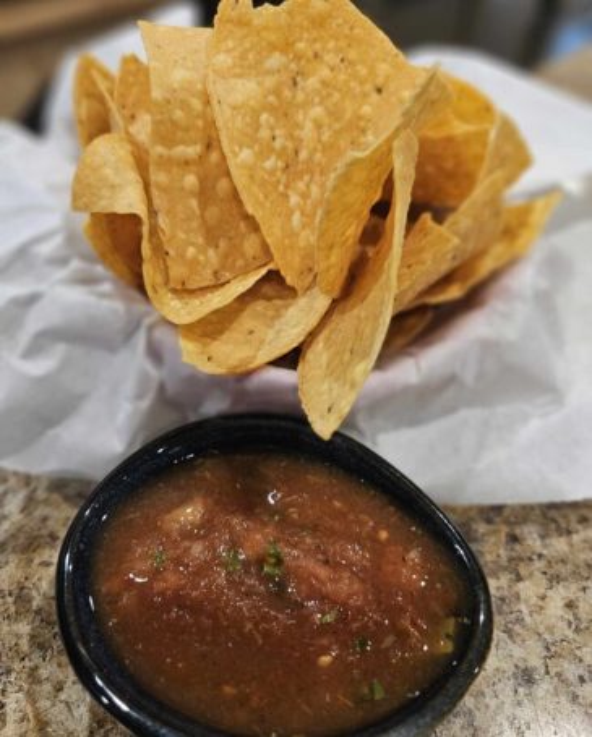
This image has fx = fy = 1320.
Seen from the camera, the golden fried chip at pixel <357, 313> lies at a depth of 366 mm.
